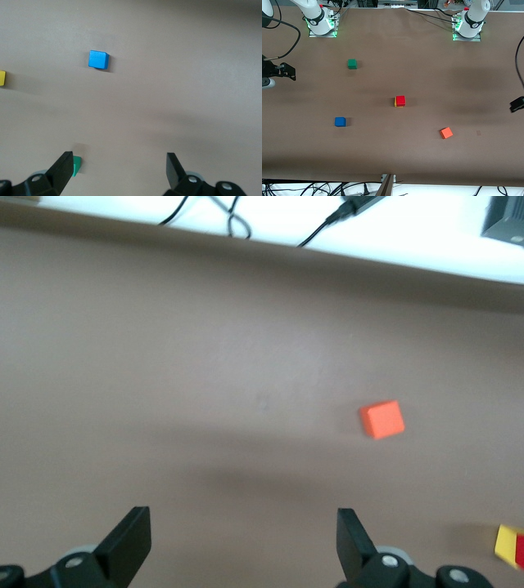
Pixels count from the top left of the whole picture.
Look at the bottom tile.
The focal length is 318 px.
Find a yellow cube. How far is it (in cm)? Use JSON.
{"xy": [505, 541], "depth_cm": 54.1}
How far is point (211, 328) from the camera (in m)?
0.556
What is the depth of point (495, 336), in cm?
54.8
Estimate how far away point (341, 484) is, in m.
0.558
